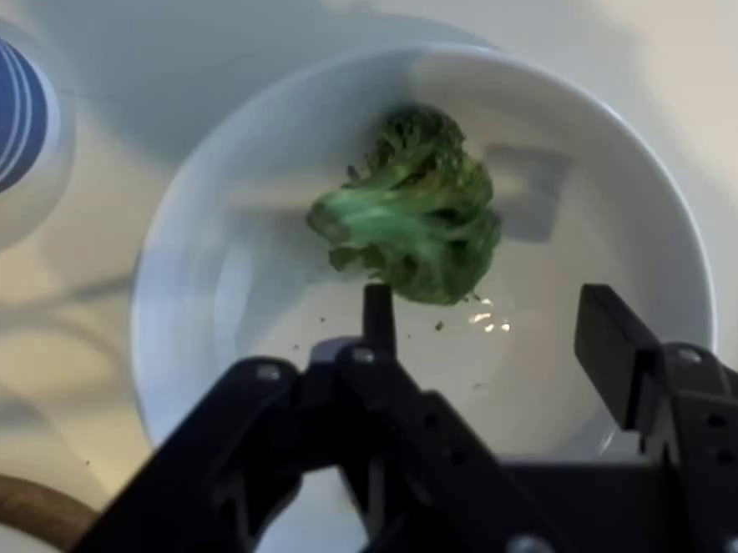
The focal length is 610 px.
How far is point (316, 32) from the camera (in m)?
0.234
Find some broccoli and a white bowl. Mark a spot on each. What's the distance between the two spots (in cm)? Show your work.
Broccoli: at (406, 220), depth: about 19.3 cm
White bowl: at (244, 295), depth: about 22.4 cm
Difference across the image: about 6.3 cm
Depth difference = 22.4 - 19.3 = 3.1 cm
Straight-line distance = sqrt(difference across the image^2 + depth difference^2) = sqrt(6.3^2 + 3.1^2) = 7.0 cm
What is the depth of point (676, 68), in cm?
23.7
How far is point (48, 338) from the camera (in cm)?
23.7
